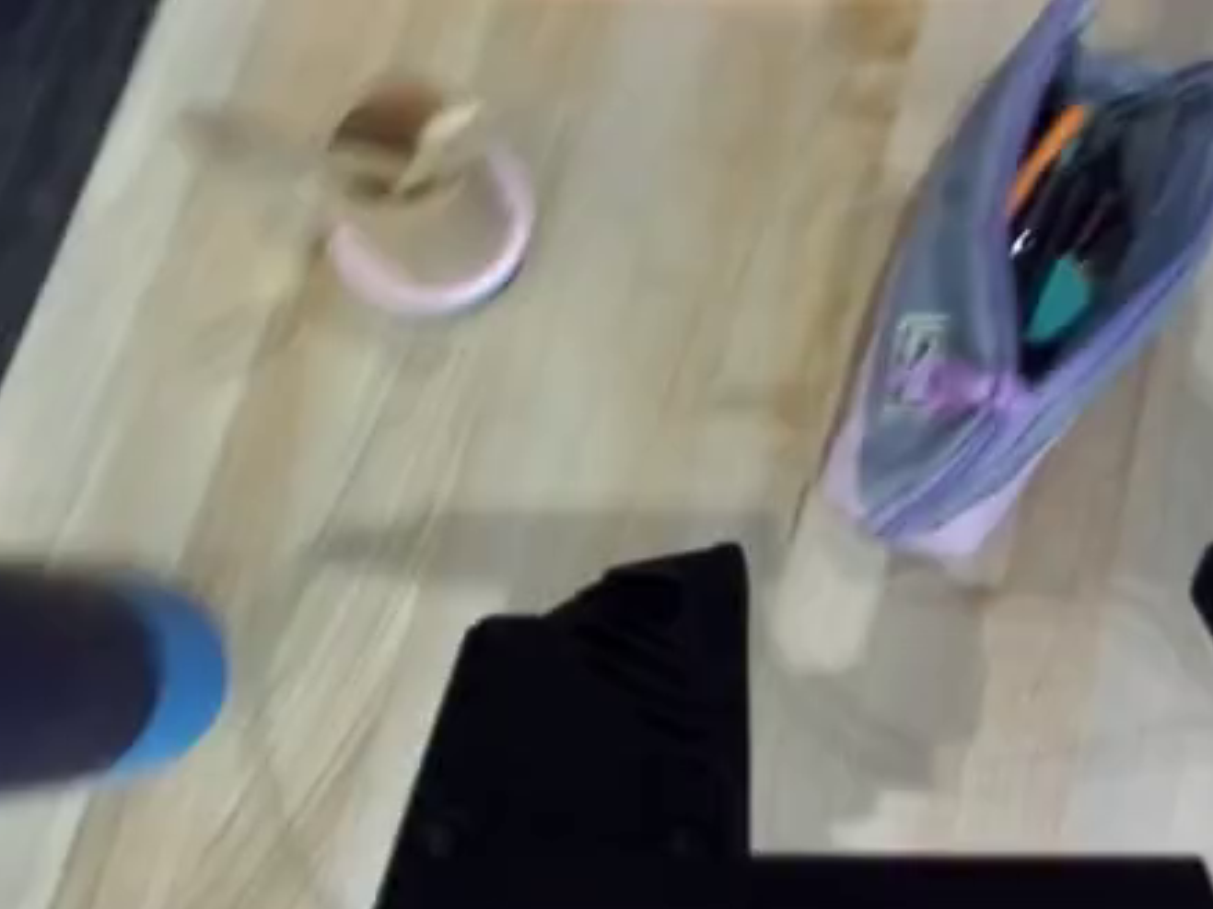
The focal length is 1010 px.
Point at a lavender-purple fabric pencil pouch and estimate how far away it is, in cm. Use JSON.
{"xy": [932, 366], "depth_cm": 35.9}
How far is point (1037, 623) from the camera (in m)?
0.422
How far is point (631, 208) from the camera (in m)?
0.433
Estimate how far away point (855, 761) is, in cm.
40.6
